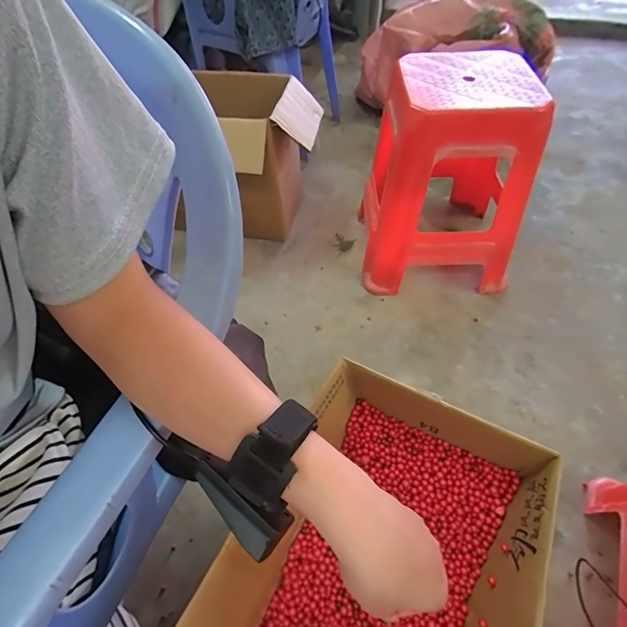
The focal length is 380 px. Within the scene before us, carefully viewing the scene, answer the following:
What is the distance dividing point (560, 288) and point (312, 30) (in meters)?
1.124

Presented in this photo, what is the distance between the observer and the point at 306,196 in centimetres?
137.2

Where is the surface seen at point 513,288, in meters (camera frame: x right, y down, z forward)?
(0.579, -0.072, 1.113)

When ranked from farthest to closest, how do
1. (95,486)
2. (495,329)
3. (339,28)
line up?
(339,28) → (495,329) → (95,486)

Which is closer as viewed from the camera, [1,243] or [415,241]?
[1,243]

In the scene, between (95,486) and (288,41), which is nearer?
(95,486)

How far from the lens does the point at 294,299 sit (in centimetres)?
108.6

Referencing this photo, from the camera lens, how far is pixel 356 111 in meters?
1.798

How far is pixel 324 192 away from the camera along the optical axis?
54.17 inches

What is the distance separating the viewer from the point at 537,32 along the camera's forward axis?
4.706 feet

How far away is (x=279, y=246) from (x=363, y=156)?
652 mm

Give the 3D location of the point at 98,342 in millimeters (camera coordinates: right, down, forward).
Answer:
(-130, 17, 232)

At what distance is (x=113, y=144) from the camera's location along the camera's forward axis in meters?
0.213

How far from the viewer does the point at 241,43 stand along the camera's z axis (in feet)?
3.951

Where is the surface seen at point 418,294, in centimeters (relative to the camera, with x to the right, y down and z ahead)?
(29.1, -5.2, 106.1)

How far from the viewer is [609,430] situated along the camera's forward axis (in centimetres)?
86.6

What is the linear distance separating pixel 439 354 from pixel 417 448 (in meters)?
0.526

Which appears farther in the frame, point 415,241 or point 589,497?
point 415,241

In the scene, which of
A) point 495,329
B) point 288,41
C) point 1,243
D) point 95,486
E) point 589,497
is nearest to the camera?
point 1,243

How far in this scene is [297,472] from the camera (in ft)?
0.690

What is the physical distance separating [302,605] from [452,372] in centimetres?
65.4

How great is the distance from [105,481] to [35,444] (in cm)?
14.6

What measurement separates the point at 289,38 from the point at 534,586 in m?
1.455
